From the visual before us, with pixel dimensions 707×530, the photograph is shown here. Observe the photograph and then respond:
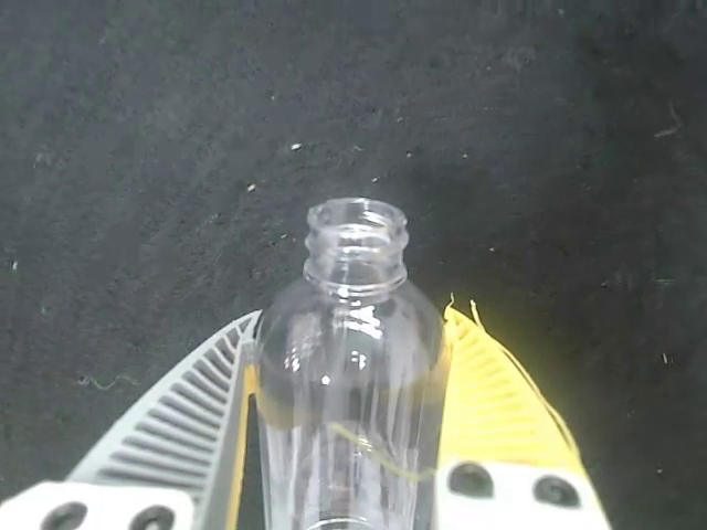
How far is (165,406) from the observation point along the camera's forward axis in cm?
9.3

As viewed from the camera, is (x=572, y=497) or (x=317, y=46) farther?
(x=317, y=46)

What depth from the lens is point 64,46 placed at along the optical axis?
0.416 ft

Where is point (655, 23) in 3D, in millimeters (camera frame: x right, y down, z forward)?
(73, -54, 115)

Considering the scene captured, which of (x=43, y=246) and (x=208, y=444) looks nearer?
(x=208, y=444)

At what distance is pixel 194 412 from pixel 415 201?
75 mm

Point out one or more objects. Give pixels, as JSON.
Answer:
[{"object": "clear bottle", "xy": [354, 366]}]

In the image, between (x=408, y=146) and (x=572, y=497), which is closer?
(x=572, y=497)

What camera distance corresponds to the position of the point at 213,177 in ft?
0.442

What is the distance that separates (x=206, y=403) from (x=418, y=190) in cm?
7.4

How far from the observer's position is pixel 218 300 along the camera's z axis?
0.481 ft

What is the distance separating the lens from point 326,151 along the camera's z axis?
0.427 feet

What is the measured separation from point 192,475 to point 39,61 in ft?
0.364

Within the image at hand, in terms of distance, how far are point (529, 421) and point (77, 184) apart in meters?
0.126

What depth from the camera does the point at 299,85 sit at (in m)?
0.125

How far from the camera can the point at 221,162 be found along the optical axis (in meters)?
0.133

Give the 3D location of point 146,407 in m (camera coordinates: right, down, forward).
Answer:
(-0.035, 0.027, 0.092)

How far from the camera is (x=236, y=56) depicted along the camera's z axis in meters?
0.124
